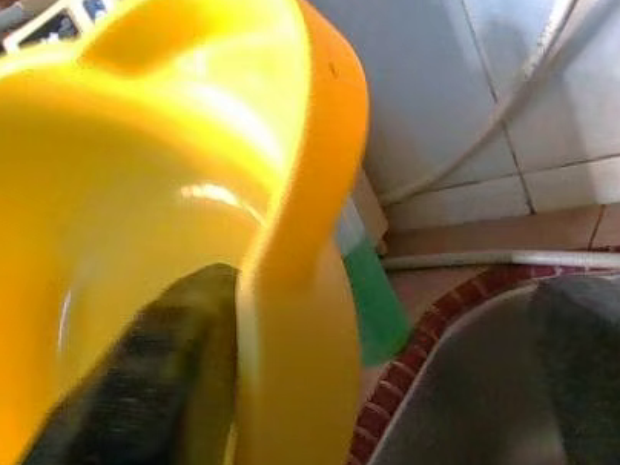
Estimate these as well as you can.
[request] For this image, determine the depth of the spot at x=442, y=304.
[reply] 45.0 cm
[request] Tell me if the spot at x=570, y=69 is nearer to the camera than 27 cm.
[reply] No
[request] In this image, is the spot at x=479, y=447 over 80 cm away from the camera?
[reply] No
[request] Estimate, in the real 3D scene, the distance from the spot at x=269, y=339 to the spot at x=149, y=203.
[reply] 8.0 cm
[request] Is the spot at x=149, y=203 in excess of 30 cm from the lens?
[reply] No
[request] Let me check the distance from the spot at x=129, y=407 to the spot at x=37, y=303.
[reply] 10.2 cm
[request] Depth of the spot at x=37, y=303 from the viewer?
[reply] 15.8 cm
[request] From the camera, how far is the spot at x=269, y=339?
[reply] 7.6 cm
